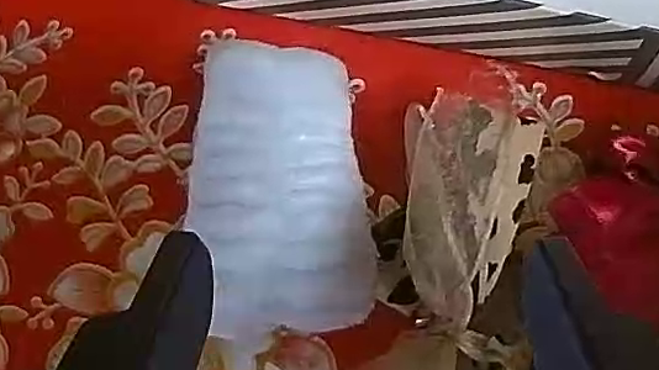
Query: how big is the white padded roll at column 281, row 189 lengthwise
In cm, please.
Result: 7.8 cm
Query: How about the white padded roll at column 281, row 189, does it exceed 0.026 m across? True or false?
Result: true
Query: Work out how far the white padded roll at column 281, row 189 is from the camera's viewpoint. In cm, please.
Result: 18.5 cm
